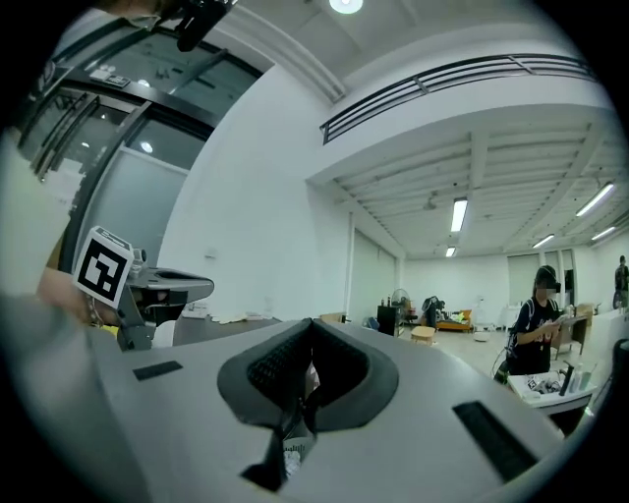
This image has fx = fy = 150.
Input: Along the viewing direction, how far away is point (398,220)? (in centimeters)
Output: 300.4 cm
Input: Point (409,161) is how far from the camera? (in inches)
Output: 59.2 in
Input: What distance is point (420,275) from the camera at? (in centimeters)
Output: 464.5 cm
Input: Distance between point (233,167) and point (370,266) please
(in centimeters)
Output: 329.4 cm
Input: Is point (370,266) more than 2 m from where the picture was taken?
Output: yes
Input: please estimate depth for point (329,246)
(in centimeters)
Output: 209.6 cm
